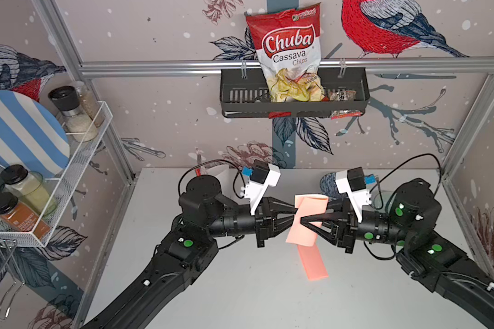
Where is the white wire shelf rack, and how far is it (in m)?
(54, 206), 0.723 m
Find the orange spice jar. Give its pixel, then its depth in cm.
(23, 218), 63.4 cm
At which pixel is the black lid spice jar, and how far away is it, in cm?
(79, 127), 84.2 cm
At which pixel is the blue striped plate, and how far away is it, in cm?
(34, 139), 75.3 cm
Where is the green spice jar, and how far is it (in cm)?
(30, 188), 65.6 cm
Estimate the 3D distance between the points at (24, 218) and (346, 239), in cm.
60.8
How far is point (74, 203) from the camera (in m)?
0.969
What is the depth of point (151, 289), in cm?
49.3
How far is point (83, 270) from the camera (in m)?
1.004
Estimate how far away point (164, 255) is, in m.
0.542
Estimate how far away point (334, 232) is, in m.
0.615
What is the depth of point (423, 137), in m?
1.199
